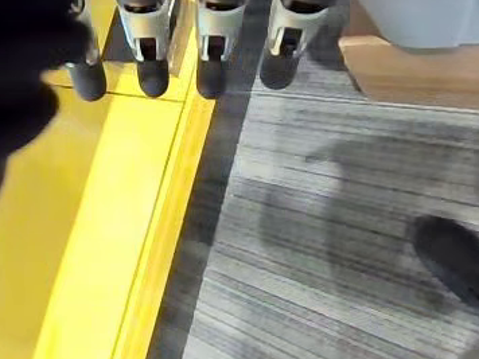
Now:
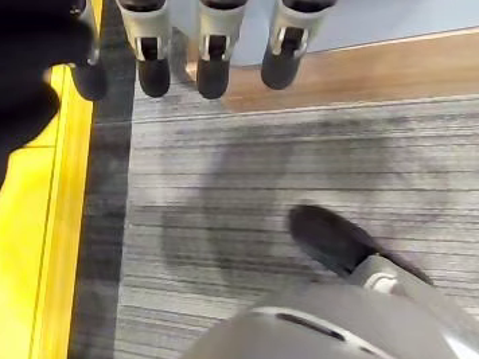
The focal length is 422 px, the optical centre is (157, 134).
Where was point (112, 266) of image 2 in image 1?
[206, 231]
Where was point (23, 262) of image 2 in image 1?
[133, 207]
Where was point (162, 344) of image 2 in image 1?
[244, 317]
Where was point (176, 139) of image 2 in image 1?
[297, 118]
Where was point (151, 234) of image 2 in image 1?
[251, 209]
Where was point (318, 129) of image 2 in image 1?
[471, 136]
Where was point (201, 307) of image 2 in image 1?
[292, 293]
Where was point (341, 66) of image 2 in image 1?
out of view
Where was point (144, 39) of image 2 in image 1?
on the gripper
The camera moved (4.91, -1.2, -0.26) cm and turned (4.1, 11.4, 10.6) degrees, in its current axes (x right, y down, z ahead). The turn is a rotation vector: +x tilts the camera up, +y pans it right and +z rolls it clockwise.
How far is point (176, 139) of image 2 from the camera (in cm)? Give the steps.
Match in image 1: (297, 118)
Lens distortion: small
Without the rotation = (297, 118) rotated by (-4.1, -11.4, -10.6) degrees = (206, 131)
Shift in x = 206 - 176 = 30 px
Pixels from centre = 206 - 157 = 49 px
Depth = (focal length * move right - pixels from centre * move ahead) / shift = (422 * 4.91 - 49 * (-0.26)) / 30 = (2072.02 - (-12.74)) / 30 = 2084.76 / 30 = 69.5 cm
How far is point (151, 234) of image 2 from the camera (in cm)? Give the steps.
Match in image 1: (251, 209)
Lens distortion: small
Without the rotation = (251, 209) rotated by (-4.1, -11.4, -10.6) degrees = (181, 227)
Shift in x = 181 - 151 = 30 px
Pixels from centre = 181 - 157 = 24 px
Depth = (focal length * move right - pixels from centre * move ahead) / shift = (422 * 4.91 - 24 * (-0.26)) / 30 = (2072.02 - (-6.24)) / 30 = 2078.26 / 30 = 69.3 cm
